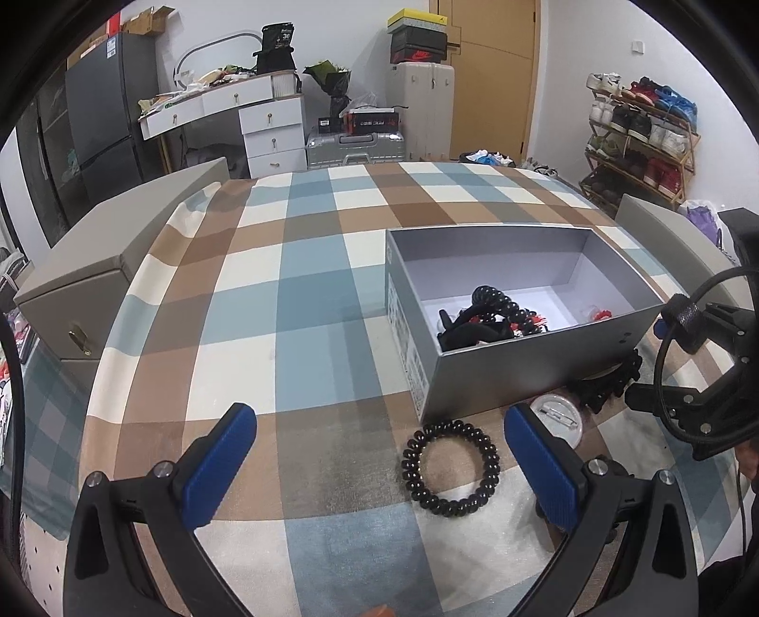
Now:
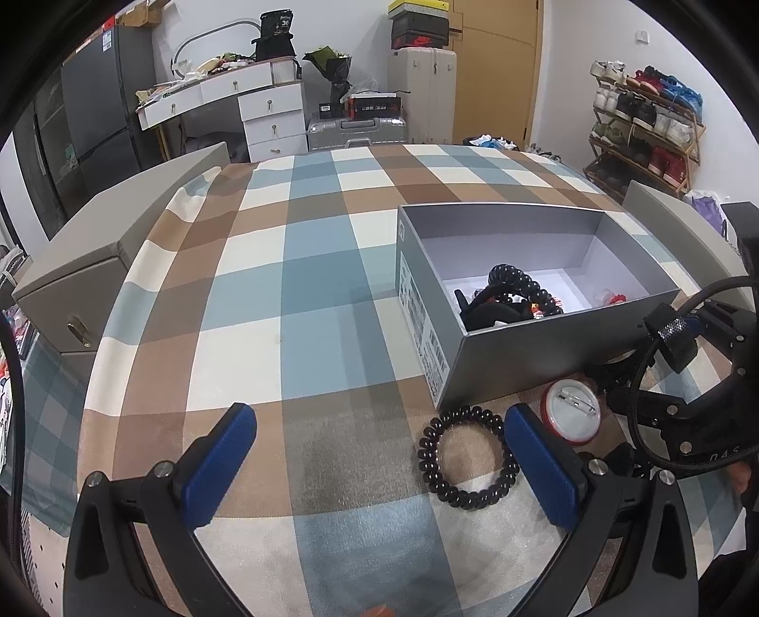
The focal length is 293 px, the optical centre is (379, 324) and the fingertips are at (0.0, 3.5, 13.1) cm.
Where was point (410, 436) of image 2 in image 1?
[394, 448]
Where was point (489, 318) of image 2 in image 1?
[470, 337]
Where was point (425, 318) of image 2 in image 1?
[409, 337]
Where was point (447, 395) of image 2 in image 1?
[429, 410]
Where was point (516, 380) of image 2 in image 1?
[498, 396]
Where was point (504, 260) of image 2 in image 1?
[488, 280]
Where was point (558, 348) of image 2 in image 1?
[540, 364]
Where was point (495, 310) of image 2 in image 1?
[476, 330]
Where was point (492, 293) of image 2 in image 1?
[475, 312]
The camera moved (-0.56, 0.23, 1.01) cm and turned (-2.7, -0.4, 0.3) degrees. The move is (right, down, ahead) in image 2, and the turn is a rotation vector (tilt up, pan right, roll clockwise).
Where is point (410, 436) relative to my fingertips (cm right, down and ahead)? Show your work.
Same point in image 1: (394, 448)
Lens distortion: small
With the camera's turn undone = (394, 448) rotated by (2.7, 0.4, -0.3) degrees = (396, 432)
Parallax in x = 396 - 410 = -14 px
Pixels from centre = 396 - 379 = 17 px
Depth = (focal length * move right - pixels from centre * move ahead) / parallax = (293 * (-0.56) - 17 * 1.01) / (-14) = (-164.08 - 17.17) / (-14) = -181.25 / (-14) = 12.9 cm
Right of the camera ≈ 1.4 cm
Down from the camera ≈ 5.2 cm
From the fingertips = (right, down, depth) - fingertips = (1.4, 5.2, 12.9) - (0.0, 3.5, 13.1) = (1.4, 1.7, -0.2) cm
Would the fingertips close on that exact spot? maybe
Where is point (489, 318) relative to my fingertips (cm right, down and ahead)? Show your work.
Same point in image 1: (470, 337)
Lens distortion: too large to triangulate
Estimated depth ≈ 13.2 cm
Right of the camera ≈ 5.2 cm
Down from the camera ≈ -0.3 cm
From the fingertips = (right, down, depth) - fingertips = (5.2, -0.3, 13.2) - (0.0, 3.5, 13.1) = (5.2, -3.8, 0.1) cm
Would the fingertips close on that exact spot? no
